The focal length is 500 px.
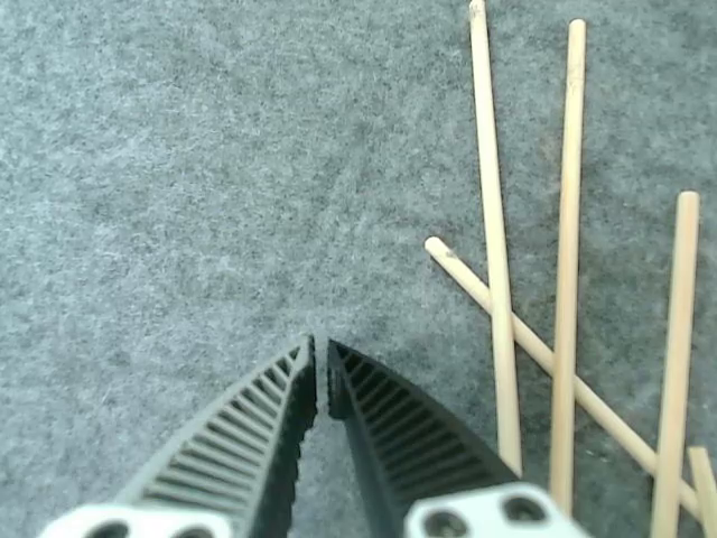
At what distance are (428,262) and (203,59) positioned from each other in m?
0.102

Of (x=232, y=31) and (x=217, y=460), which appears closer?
(x=217, y=460)

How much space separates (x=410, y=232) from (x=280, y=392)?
7.1 centimetres

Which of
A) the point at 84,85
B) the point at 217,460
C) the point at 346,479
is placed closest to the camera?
the point at 217,460

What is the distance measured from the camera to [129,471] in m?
0.139

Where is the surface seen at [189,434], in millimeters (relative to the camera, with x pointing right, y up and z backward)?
(-31, -31, -95)

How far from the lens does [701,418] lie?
0.475 feet

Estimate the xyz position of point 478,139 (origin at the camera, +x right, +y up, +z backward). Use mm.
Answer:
(39, 41, -163)

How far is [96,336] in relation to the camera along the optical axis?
0.148 meters

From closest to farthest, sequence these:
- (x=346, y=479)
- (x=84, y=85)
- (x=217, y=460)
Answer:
(x=217, y=460) < (x=346, y=479) < (x=84, y=85)

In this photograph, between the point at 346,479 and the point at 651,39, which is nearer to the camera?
the point at 346,479

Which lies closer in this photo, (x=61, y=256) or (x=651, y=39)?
(x=61, y=256)

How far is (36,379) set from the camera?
0.144 m

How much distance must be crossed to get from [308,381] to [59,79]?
13.6 cm

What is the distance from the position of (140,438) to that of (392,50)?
5.69 inches

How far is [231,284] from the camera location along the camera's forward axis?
0.500 ft

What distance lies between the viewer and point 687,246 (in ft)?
0.510

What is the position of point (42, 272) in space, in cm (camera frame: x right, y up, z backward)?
(-9.5, -0.1, -15.2)

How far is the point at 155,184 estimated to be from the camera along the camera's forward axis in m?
0.160

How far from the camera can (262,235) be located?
0.157 metres

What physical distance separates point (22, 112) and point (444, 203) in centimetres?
14.0

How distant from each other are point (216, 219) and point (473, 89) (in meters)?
0.095

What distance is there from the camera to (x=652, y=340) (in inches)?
5.91
